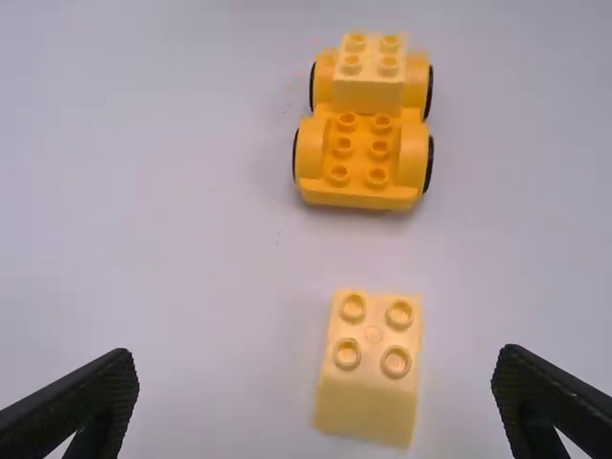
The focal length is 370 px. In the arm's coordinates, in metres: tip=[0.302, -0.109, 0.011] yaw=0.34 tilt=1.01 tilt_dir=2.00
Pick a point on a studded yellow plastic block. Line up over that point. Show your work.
Studded yellow plastic block: pixel (368, 377)
Spot straight below the gripper: (329, 387)
Offset right in the image ≈ 0.013 m
Offset up in the image ≈ 0.003 m
Image right, in the arm's axes = (cos(yaw), sin(yaw)) = (cos(0.34), sin(0.34)) = (0.943, 0.333)
Image up, in the arm's axes = (-sin(yaw), cos(yaw)) = (-0.333, 0.943)
Move = offset right * image right + offset up * image up = 0.013 * (0.943, 0.333) + 0.003 * (-0.333, 0.943) = (0.011, 0.007) m
New position = tip + move = (0.302, -0.109) + (0.011, 0.007) = (0.313, -0.102) m
Distance to move = sqrt(0.011^2 + 0.007^2) = 0.013 m
Lined up already (within 0.02 m)? 0.013 < 0.02, so yes
